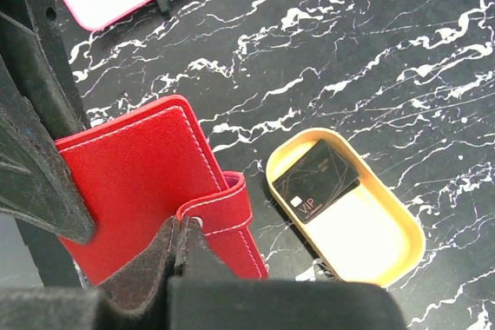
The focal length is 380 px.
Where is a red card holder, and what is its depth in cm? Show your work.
Pixel: (148, 177)
Edge pixels: (81, 195), (245, 185)
Size in pixels = sqrt((245 - 81)**2 + (195 - 185)**2) = 164 px
True size ~ 6.4 cm
Distance = focal length * true size / size in pixels = 380 * 6.4 / 164 = 14.8 cm
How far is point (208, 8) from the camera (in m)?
0.566
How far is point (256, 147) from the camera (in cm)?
49.6
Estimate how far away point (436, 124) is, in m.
0.460
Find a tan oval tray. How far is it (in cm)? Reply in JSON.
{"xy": [363, 234], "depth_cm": 43.7}
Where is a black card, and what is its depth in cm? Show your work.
Pixel: (320, 178)
Edge pixels: (287, 202), (343, 159)
Size in pixels = sqrt((343 - 287)**2 + (202 - 159)**2) = 71 px
True size ~ 8.3 cm
Distance = focal length * true size / size in pixels = 380 * 8.3 / 71 = 44.4 cm
